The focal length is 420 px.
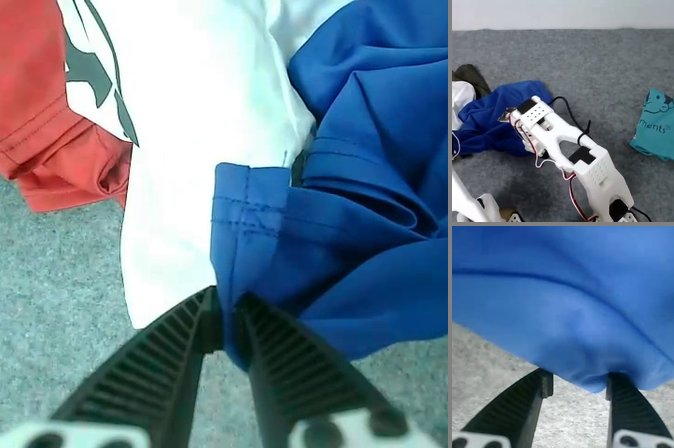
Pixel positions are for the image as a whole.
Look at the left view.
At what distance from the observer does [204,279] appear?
0.192 metres

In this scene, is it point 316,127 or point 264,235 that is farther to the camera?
point 316,127

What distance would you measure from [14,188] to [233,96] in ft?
0.578

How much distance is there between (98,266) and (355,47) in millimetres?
185

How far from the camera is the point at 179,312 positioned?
11.6 cm

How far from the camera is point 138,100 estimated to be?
0.168 m

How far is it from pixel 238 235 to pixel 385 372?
0.488 feet

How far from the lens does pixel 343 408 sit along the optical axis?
81 millimetres

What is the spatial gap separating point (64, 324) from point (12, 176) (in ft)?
0.306

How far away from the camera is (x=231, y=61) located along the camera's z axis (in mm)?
161

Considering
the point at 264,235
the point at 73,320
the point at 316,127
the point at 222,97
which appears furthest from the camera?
the point at 73,320

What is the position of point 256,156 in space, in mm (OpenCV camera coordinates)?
(13, -27, 168)

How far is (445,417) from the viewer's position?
0.211 meters

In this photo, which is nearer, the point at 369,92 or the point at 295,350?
the point at 295,350

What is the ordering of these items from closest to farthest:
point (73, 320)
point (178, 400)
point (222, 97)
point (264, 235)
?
point (178, 400) → point (264, 235) → point (222, 97) → point (73, 320)

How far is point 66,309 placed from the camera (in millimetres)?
264

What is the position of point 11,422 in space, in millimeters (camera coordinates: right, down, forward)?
(-132, 124, 271)

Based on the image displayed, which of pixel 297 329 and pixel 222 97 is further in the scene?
pixel 222 97

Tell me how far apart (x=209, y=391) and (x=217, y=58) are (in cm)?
17.7

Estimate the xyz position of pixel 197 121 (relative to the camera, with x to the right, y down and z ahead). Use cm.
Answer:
(-1.0, -4.0, 16.5)

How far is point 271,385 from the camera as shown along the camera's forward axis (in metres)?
0.091

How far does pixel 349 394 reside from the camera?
83mm

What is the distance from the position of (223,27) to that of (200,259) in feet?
0.338
